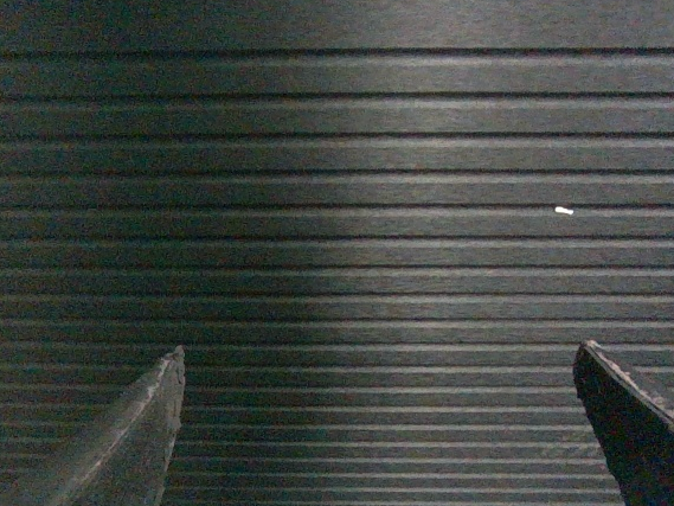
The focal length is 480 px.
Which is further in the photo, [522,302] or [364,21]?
[522,302]

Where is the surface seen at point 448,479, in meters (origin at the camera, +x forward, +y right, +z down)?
(0.409, 0.096, 0.197)

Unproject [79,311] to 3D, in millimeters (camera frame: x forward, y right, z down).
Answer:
(322, -177, 40)

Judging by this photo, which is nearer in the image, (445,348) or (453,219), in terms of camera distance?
(453,219)

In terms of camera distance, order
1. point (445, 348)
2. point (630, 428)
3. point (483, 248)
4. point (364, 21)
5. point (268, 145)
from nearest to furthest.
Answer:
1. point (630, 428)
2. point (364, 21)
3. point (268, 145)
4. point (483, 248)
5. point (445, 348)

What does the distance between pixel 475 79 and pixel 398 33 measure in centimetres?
4.8

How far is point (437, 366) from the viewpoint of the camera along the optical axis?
35.1 cm

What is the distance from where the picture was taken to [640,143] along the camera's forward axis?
27.2cm

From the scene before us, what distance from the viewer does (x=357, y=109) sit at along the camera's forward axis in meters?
0.26

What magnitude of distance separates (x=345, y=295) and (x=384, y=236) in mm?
50

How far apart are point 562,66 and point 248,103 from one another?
16.8 cm

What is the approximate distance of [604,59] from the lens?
0.821ft

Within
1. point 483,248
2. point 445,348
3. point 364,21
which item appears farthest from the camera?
point 445,348

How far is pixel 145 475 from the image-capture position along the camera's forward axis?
3.16 inches

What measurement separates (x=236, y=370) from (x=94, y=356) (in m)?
0.10

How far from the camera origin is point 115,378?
0.36 m

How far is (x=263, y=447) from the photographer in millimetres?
387

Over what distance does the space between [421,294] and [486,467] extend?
0.19m

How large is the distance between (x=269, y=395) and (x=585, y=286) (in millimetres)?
237

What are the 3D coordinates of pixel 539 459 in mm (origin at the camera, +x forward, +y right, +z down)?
(399, 171, 174)

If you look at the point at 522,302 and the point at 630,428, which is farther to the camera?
the point at 522,302

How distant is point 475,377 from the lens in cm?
35.5

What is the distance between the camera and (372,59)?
0.814ft
